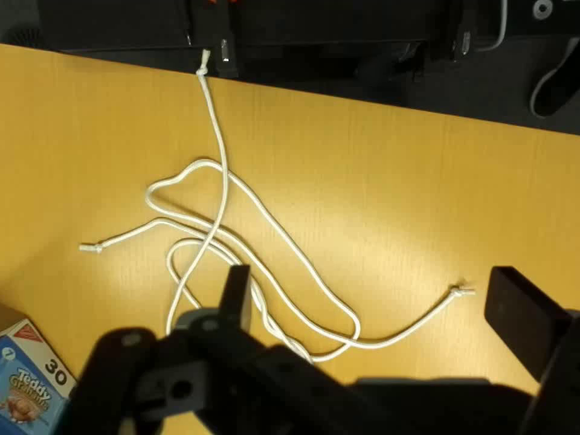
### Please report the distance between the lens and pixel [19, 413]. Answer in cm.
Roughly 43.4 cm.

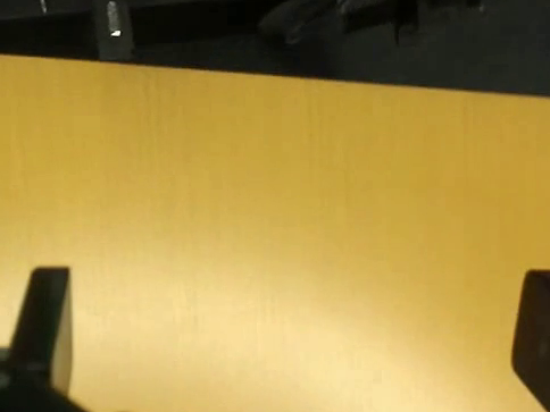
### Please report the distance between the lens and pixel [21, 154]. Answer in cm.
Roughly 50.7 cm.

